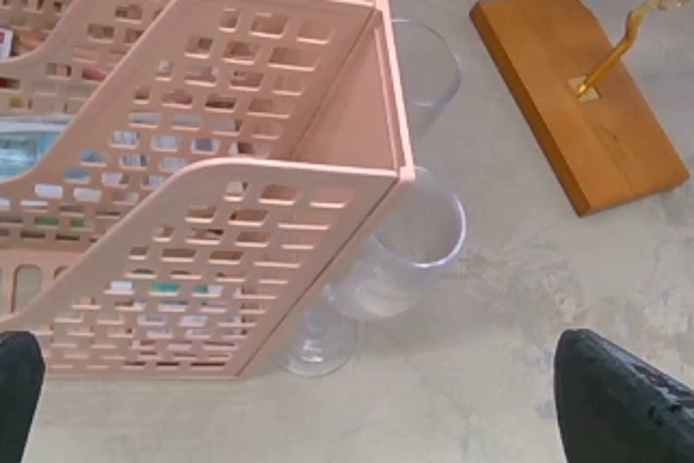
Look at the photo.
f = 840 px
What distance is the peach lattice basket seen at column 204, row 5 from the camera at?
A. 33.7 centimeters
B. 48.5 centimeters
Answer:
A
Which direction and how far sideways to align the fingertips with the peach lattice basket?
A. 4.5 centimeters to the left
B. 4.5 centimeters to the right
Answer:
A
